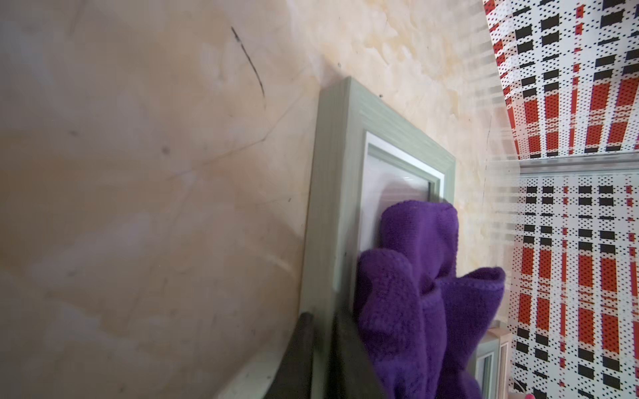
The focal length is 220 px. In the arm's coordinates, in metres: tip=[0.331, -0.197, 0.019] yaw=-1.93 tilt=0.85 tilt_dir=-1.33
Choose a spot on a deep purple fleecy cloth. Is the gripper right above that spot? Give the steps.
Deep purple fleecy cloth: pixel (402, 293)
Going straight down, the gripper lands at: (321, 323)
Gap right in the image ≈ 0.018 m
Gap up in the image ≈ 0.015 m
Image right, in the arm's axes = (cos(yaw), sin(yaw)) = (cos(-1.93), sin(-1.93)) = (-0.352, -0.936)
Image up, in the arm's axes = (-sin(yaw), cos(yaw)) = (0.936, -0.352)
Move = gap right × image right + gap up × image up = 0.018 × (-0.352, -0.936) + 0.015 × (0.936, -0.352) = (0.008, -0.022) m
Goal = tip + move = (0.331, -0.197) + (0.008, -0.022) = (0.339, -0.219) m
Distance to move = √(0.008² + (-0.022)²) = 0.023 m
Lined up (within 0.02 m)? 0.023 ≥ 0.02, so no
